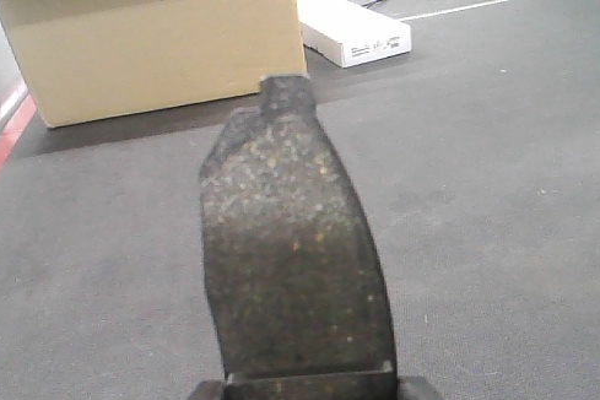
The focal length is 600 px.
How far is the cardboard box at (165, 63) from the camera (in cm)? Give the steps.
True span ≈ 44.1 cm
Opposite edges: (19, 63), (303, 63)
Apparent span = 303 - 19 = 284 px
Depth = focal length * true span / apparent span = 600 * 44.1 / 284 = 93.2 cm
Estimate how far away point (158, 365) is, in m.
0.475
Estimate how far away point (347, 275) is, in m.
0.119
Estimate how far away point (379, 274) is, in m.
0.121
